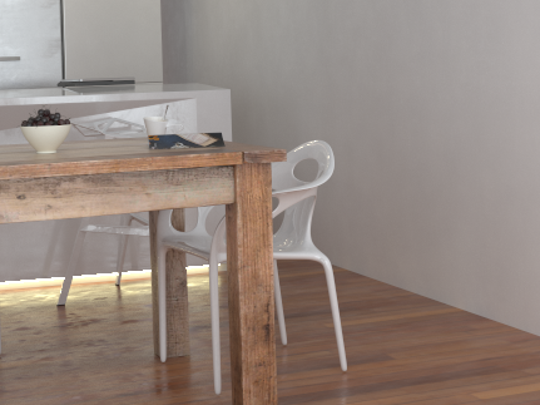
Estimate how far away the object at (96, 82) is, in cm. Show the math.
Edges: (58, 83), (135, 81)
Real size ≈ 39.9 cm
Size in the image = sqrt((135 - 58)^2 + (83 - 81)^2) = 77 px
Focal length ≈ 1110 px
Distance = focal length * real size / size in the image = 1110 * 39.9 / 77 = 575.2 cm
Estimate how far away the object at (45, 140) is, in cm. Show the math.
Edges: (19, 128), (70, 127)
Real size ≈ 14.5 cm
Size in the image = sqrt((70 - 19)^2 + (128 - 127)^2) = 51 px
Distance = focal length * real size / size in the image = 1110 * 14.5 / 51 = 315.6 cm
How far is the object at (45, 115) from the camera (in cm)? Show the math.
Edges: (21, 122), (70, 120)
Real size ≈ 14.0 cm
Size in the image = sqrt((70 - 21)^2 + (122 - 120)^2) = 49 px
Distance = focal length * real size / size in the image = 1110 * 14.0 / 49 = 317.1 cm
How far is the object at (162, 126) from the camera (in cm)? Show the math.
Edges: (145, 129), (184, 124)
Real size ≈ 12.5 cm
Size in the image = sqrt((184 - 145)^2 + (129 - 124)^2) = 39 px
Distance = focal length * real size / size in the image = 1110 * 12.5 / 39 = 355.8 cm
